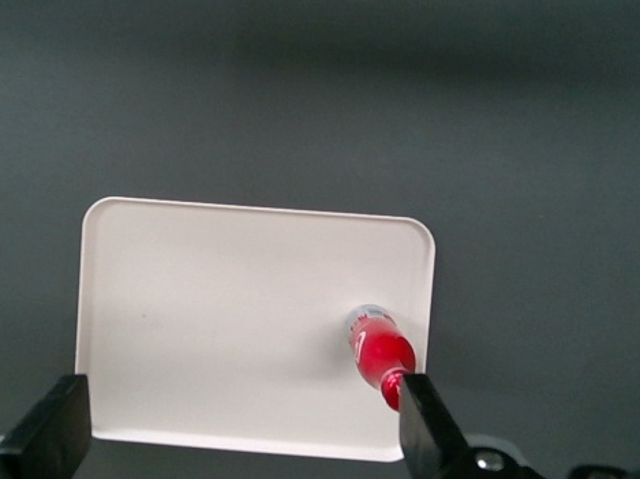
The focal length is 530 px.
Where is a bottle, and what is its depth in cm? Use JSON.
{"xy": [381, 351], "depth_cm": 44.0}
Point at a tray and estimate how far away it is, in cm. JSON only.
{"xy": [225, 311], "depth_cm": 58.2}
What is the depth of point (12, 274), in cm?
58.7
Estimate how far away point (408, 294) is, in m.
0.58
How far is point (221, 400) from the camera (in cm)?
58.3
